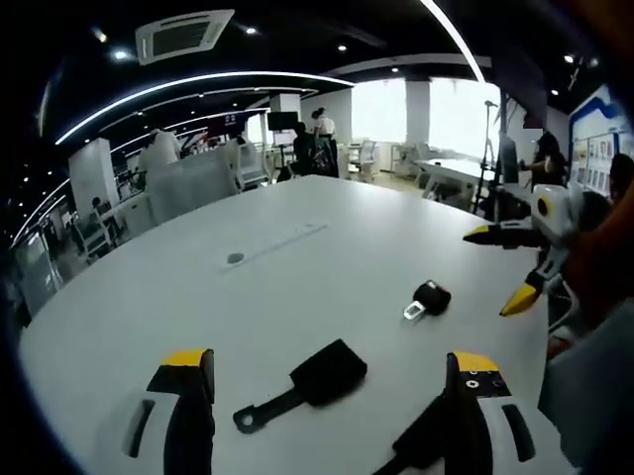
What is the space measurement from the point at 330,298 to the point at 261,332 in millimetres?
118

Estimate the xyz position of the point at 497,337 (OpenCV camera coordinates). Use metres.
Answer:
(0.249, 0.122, 0.214)

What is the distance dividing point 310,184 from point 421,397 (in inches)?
36.89

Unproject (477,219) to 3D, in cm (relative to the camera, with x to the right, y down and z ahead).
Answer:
(50.4, -11.9, 56.6)

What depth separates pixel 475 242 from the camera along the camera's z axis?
248 mm

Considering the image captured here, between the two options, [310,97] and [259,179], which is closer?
[259,179]

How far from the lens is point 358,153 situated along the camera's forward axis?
12.858 ft

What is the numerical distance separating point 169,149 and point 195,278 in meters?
2.307

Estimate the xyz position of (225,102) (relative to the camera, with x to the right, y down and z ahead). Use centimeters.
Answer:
(-310.0, -461.4, 453.2)

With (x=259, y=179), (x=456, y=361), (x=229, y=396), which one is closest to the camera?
(x=456, y=361)

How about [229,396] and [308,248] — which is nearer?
[229,396]

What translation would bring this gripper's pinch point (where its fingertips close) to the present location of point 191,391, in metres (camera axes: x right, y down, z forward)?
(-0.058, -0.004, -0.058)

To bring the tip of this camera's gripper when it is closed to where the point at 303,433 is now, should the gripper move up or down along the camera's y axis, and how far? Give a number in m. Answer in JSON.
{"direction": "down", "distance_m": 0.120}

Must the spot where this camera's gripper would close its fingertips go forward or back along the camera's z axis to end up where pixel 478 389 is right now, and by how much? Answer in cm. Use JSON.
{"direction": "back", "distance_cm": 6.0}

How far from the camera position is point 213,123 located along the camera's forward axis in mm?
2383

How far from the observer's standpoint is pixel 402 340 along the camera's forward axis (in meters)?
0.245

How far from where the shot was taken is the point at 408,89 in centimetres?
312.1

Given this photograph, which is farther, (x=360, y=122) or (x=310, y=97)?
(x=310, y=97)

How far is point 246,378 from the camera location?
206mm

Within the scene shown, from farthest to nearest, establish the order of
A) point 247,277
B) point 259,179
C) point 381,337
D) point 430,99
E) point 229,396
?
1. point 430,99
2. point 259,179
3. point 247,277
4. point 381,337
5. point 229,396

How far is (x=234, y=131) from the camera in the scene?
260.4cm

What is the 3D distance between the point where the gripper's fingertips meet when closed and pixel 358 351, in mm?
141

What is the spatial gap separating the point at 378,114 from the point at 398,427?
514.9 centimetres

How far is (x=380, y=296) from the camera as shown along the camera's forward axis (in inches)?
12.52

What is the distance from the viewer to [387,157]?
13.495 ft

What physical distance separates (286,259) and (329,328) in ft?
0.632

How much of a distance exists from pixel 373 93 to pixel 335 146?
2266 millimetres
